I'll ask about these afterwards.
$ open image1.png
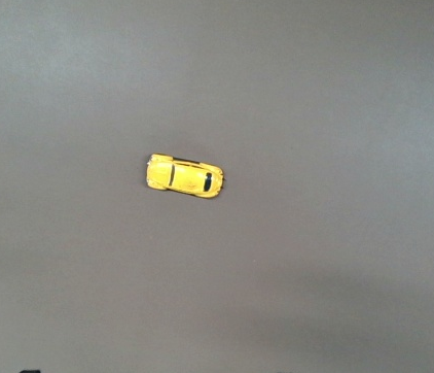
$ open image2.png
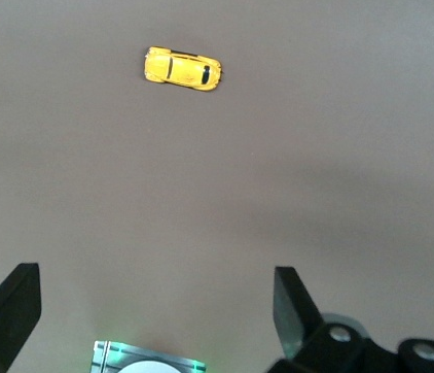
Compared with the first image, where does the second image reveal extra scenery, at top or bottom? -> Bottom
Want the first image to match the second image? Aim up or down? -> Down
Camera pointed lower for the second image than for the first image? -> Yes
